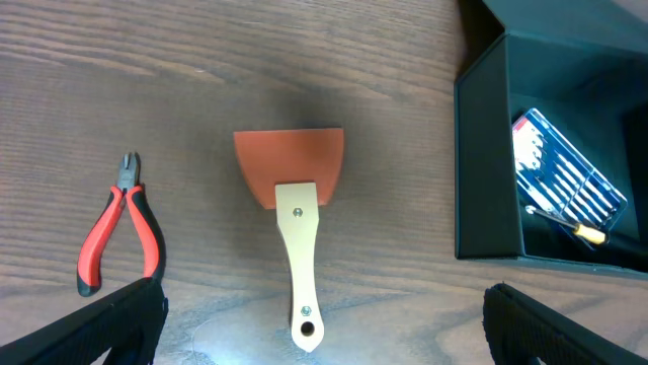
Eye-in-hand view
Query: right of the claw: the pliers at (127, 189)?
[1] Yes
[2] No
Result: 2
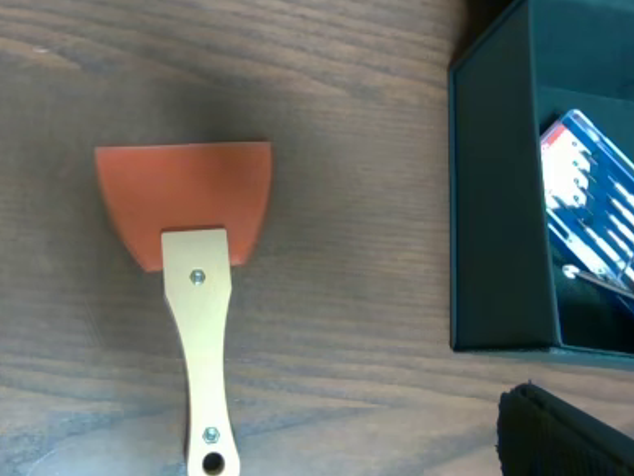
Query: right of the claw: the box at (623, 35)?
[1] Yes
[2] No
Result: 1
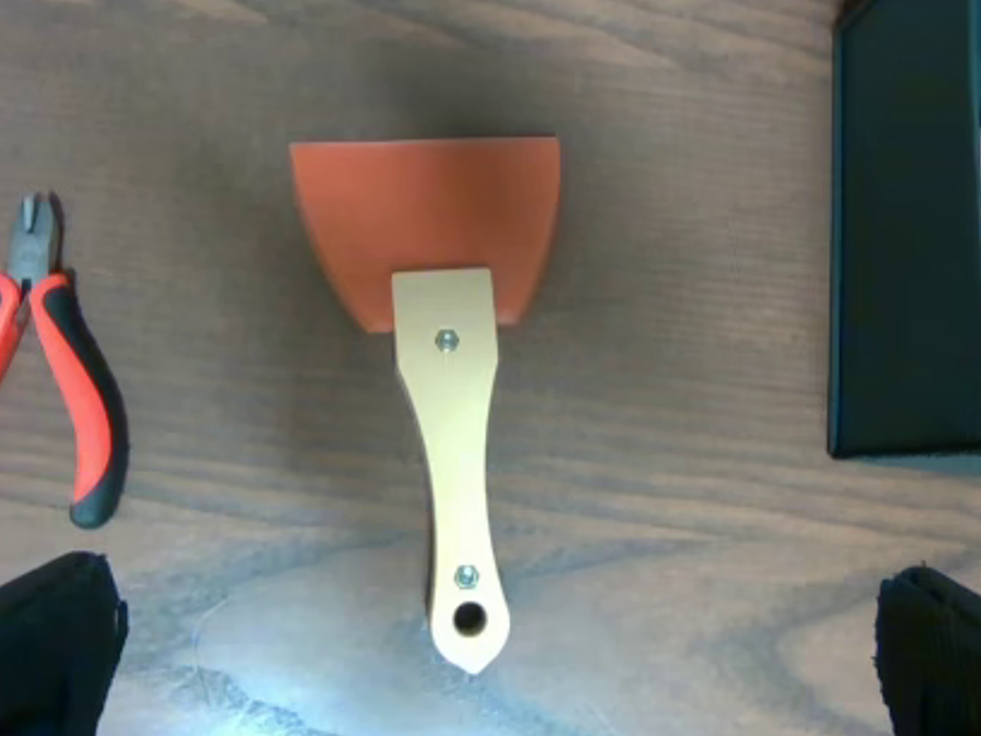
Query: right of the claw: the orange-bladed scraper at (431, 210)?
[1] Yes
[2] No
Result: 2
